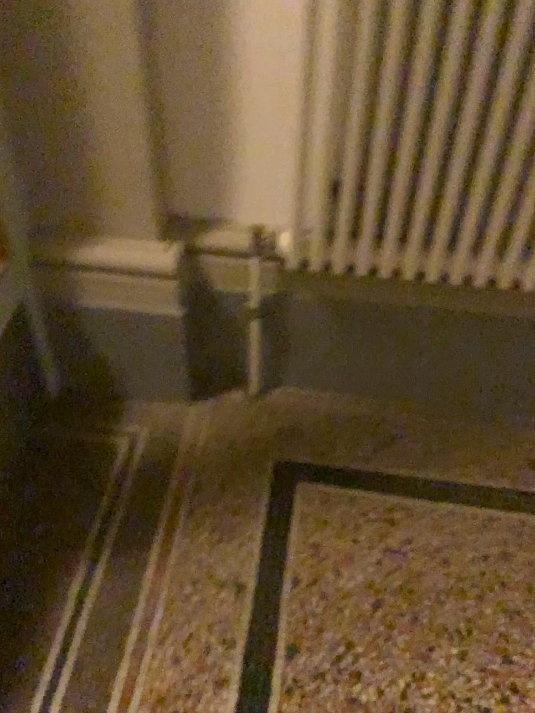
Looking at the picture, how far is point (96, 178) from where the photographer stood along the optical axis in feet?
4.63

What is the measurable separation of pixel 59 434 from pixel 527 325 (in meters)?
1.07

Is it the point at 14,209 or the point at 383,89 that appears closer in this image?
the point at 383,89

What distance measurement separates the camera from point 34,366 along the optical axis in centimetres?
162

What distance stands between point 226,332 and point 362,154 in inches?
22.8

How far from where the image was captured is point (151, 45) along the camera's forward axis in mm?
1317

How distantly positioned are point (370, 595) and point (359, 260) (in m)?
0.65

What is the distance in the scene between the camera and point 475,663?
4.40ft

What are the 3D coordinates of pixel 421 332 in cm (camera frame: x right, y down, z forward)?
(35, -5, 165)

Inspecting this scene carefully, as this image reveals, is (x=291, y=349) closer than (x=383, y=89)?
No

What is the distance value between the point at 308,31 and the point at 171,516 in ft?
3.20

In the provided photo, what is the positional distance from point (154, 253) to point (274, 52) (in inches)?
18.1

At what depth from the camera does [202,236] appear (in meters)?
1.55

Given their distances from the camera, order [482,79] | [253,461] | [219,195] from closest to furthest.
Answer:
1. [482,79]
2. [219,195]
3. [253,461]

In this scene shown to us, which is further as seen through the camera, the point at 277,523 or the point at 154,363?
the point at 154,363

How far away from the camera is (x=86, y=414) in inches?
67.7

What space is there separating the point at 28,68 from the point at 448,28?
2.33ft

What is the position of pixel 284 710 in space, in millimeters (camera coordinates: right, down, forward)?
(29, 605, 1270)

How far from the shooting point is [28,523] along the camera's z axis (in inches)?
59.8

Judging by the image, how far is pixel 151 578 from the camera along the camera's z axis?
1.44 meters

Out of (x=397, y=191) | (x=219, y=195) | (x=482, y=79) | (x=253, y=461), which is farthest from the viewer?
(x=253, y=461)

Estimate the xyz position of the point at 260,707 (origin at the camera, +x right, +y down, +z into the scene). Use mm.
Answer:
(-12, 601, 1274)

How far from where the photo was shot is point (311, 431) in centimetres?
172
